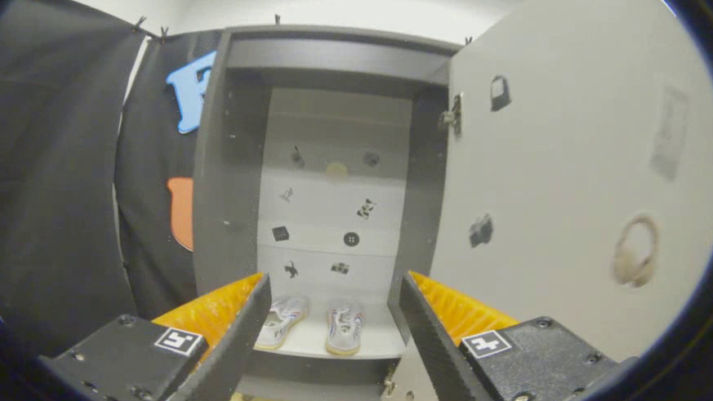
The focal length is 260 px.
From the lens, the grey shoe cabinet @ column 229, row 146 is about 16 inches away.
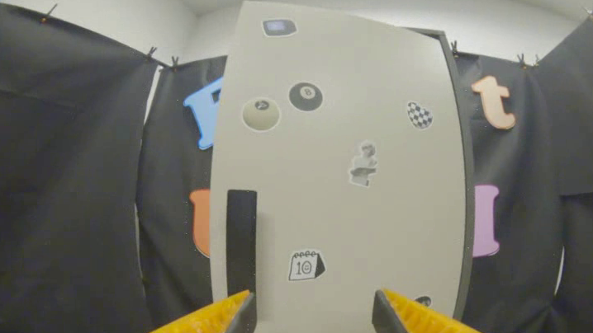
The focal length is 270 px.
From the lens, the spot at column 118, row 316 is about 28 inches away.
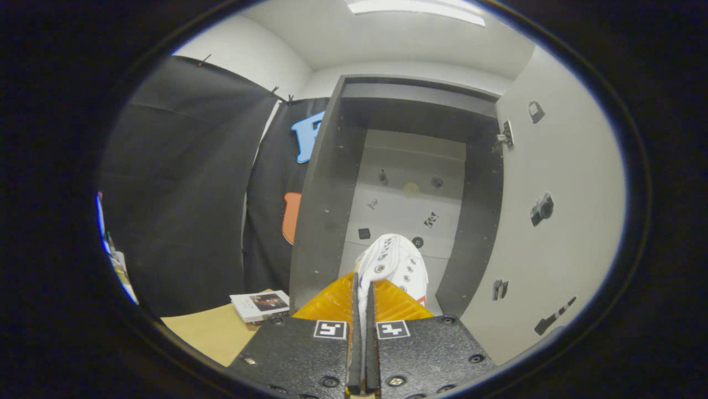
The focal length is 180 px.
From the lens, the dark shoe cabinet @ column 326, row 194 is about 16 inches away.
